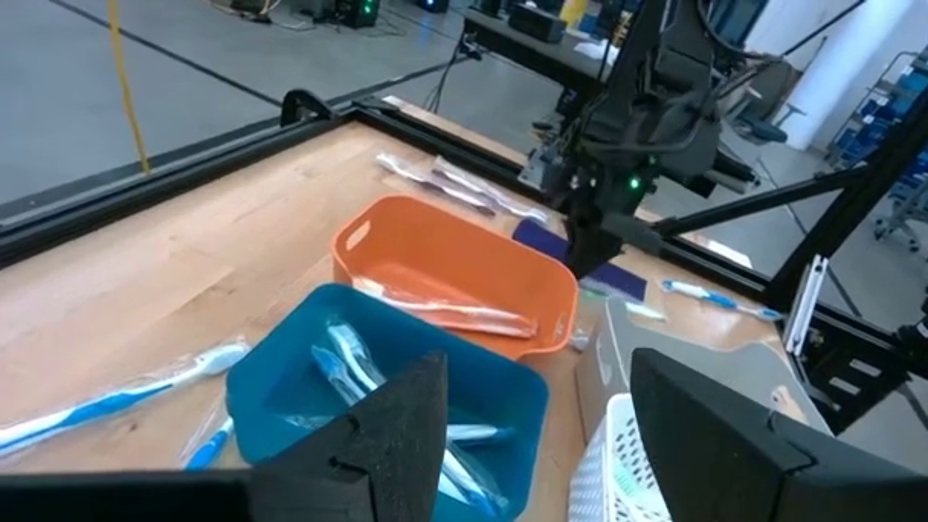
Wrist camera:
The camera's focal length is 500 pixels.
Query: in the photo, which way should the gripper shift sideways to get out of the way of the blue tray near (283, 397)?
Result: right
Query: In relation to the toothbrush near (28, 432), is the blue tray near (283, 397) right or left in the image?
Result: right
